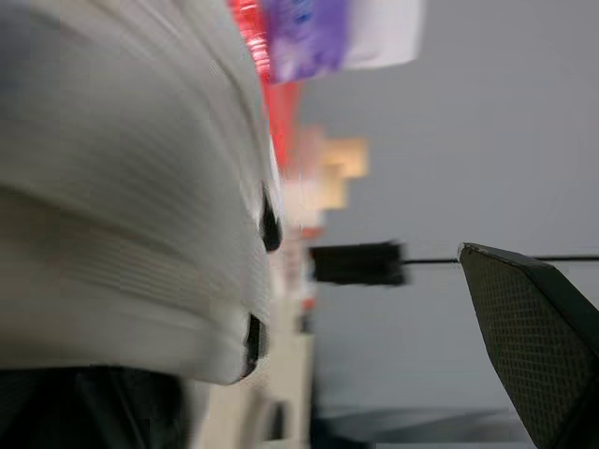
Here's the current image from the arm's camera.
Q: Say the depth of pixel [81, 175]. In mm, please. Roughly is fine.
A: 65 mm
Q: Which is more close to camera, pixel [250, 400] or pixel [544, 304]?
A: pixel [544, 304]
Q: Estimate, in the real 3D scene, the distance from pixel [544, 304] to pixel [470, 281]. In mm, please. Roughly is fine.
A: 30 mm
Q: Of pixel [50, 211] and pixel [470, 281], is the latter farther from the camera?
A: yes
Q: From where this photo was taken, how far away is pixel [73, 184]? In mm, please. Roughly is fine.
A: 64 mm
